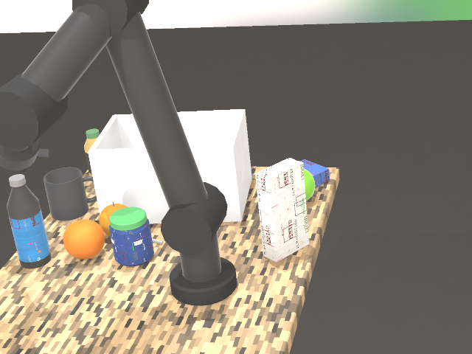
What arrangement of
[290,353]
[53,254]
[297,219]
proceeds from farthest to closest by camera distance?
[290,353] → [53,254] → [297,219]

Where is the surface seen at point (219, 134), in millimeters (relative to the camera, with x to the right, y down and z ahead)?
(-37, -94, 1909)

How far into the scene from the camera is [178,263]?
1658 millimetres

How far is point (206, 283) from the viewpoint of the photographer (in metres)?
1.520

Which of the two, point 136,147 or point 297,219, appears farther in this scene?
point 136,147

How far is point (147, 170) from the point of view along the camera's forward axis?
1759 millimetres

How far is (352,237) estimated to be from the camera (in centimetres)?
351.7

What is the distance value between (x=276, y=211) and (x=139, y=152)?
1.087ft

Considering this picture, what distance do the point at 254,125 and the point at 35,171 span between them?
118.9 centimetres

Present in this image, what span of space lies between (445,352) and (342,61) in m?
2.998

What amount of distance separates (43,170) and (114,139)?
2618 millimetres

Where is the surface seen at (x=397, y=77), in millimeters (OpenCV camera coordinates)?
(960, -591, 5133)

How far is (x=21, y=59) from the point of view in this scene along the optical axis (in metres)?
6.238

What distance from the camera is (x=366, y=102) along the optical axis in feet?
15.852

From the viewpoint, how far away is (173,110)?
1422 millimetres

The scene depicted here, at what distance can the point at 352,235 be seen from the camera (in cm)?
352.7

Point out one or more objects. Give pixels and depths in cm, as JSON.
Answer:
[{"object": "jar", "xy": [130, 237], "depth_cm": 163.0}, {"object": "box", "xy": [282, 209], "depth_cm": 159.6}]

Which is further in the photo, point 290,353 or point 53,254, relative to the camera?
point 290,353
